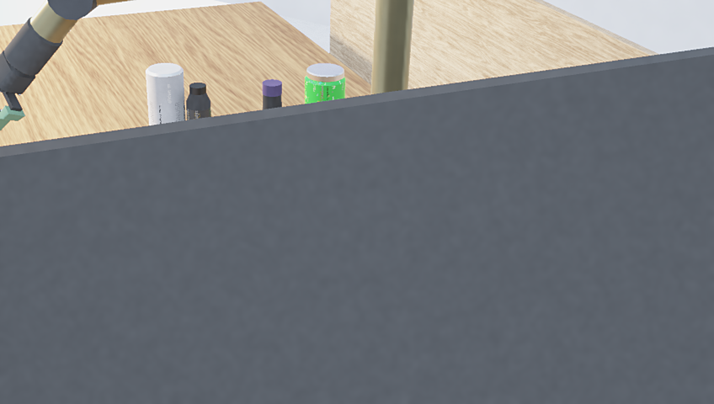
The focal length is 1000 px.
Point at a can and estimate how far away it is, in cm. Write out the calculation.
Location: (165, 93)
Edges: (148, 94), (184, 92)
Size in the image = √((184 − 148)² + (94 − 92)²) = 36 px
True size ≈ 6.4 cm
Depth = focal length × true size ÷ size in the image = 1000 × 6.4 ÷ 36 = 177.8 cm
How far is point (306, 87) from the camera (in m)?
2.036
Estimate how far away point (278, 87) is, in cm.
151.0
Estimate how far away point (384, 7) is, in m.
1.141
